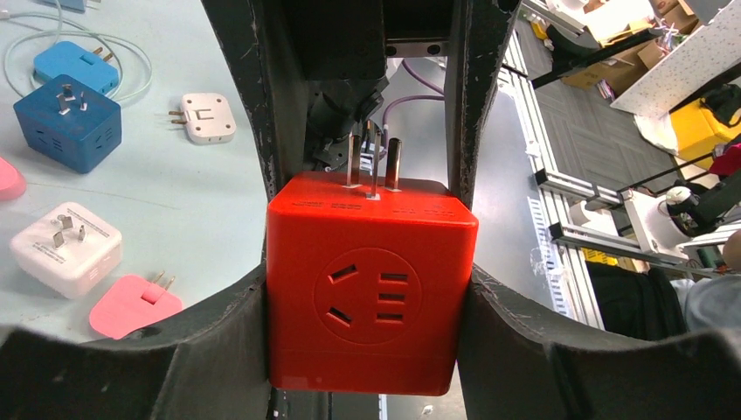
Question: Which side of the red cube adapter at pixel 371,257 needs a block so the pink power strip at pixel 11,178 can't slide sideways into it, left or right, from the camera's view?
Answer: left

Question: In 'from the camera, the white cube adapter at pixel 65,248 is on the ___ of the red cube adapter at pixel 371,257', which option is correct, right or left?
Answer: left

Question: If the robot collected items in top-down order as shown in the photo, which of the white cube adapter at pixel 65,248 or the pink power strip at pixel 11,178 would be collected later?
Answer: the white cube adapter

Question: By the rule that equal-sized things look smaller with distance, which of two equal-sized objects at these positions would seem largest, the red cube adapter at pixel 371,257 or the pink power strip at pixel 11,178?
Answer: the red cube adapter

